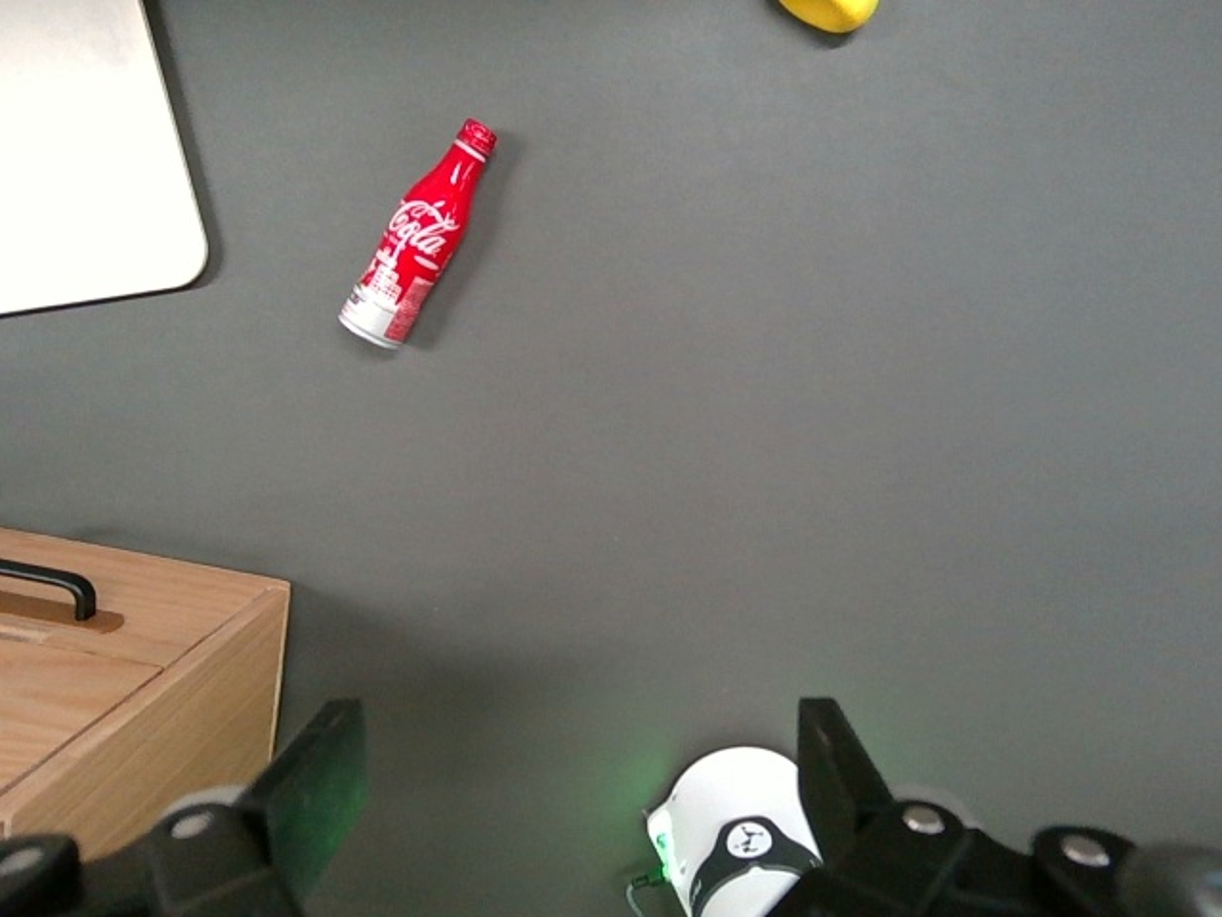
1. From the image, estimate how long the red bottle really is. Give it in millimetres.
190 millimetres
2. Tell me if the red bottle would slide into a 90 millimetres opening without touching the sides. Return a boolean.
true
3. How far is the tray @ (77, 153) located from the red bottle @ (417, 234) (millimetres)?
299 millimetres
